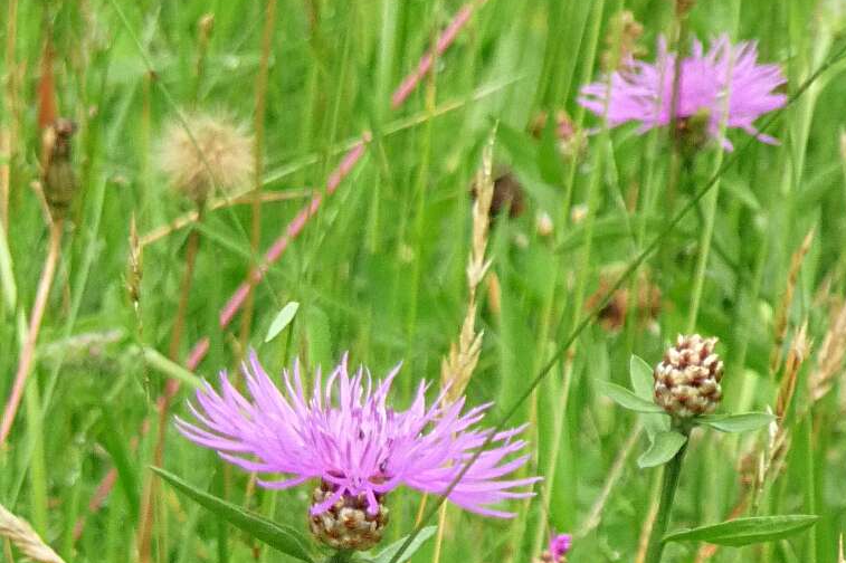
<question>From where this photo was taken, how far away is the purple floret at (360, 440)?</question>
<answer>Approximately 39.7 cm.</answer>
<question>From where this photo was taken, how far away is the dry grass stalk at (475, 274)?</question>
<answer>Approximately 44.9 cm.</answer>
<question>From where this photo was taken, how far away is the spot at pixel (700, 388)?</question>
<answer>Approximately 38.8 cm.</answer>
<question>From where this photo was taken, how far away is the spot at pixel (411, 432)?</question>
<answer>Approximately 40.2 cm.</answer>
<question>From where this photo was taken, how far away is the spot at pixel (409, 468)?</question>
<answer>Approximately 39.9 cm.</answer>
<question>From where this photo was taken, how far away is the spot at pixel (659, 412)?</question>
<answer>Approximately 39.0 cm.</answer>
